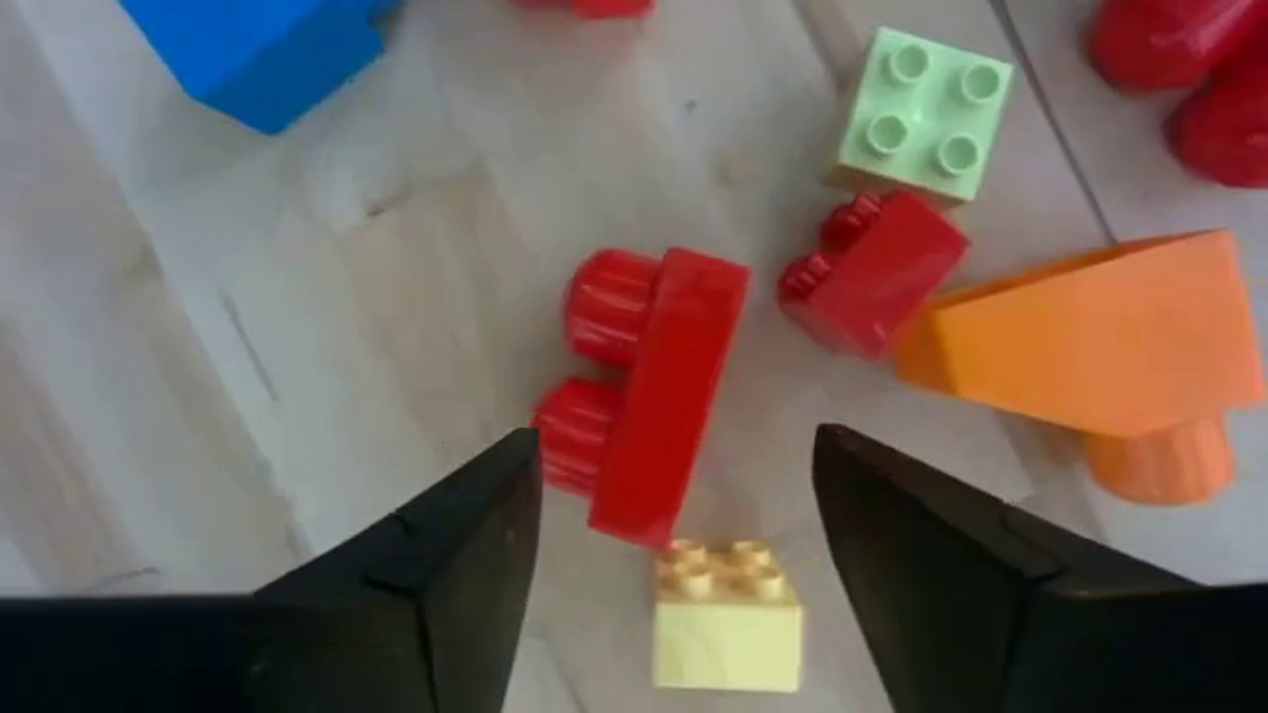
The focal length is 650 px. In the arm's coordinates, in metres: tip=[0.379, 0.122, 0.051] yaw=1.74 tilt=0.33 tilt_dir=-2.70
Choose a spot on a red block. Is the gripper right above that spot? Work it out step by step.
Red block: pixel (644, 399)
Spot straight below the gripper: (695, 434)
Offset right in the picture ≈ -0.010 m
Offset up in the picture ≈ 0.007 m
Picture right, in the arm's axes = (cos(yaw), sin(yaw)) = (cos(1.74), sin(1.74)) = (-0.168, 0.986)
Picture up, in the arm's axes = (-sin(yaw), cos(yaw)) = (-0.986, -0.168)
Move = offset right × picture right + offset up × picture up = -0.010 × (-0.168, 0.986) + 0.007 × (-0.986, -0.168) = (-0.005, -0.011) m
Goal = tip + move = (0.379, 0.122) + (-0.005, -0.011) = (0.374, 0.111) m
Length of the move = √((-0.005)² + (-0.011)²) = 0.012 m
Lined up (within 0.02 m)? 0.012 < 0.02, so yes
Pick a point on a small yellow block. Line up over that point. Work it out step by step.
Small yellow block: pixel (730, 614)
Spot straight below the gripper: (695, 434)
Offset right in the picture ≈ 0.009 m
Offset up in the picture ≈ -0.039 m
Picture right, in the arm's axes = (cos(yaw), sin(yaw)) = (cos(1.74), sin(1.74)) = (-0.168, 0.986)
Picture up, in the arm's axes = (-sin(yaw), cos(yaw)) = (-0.986, -0.168)
Move = offset right × picture right + offset up × picture up = 0.009 × (-0.168, 0.986) + (-0.039) × (-0.986, -0.168) = (0.037, 0.015) m
Goal = tip + move = (0.379, 0.122) + (0.037, 0.015) = (0.416, 0.137) m
Length of the move = √(0.037² + 0.015²) = 0.040 m
Lined up before moving (within 0.02 m)? 0.040 ≥ 0.02, so no
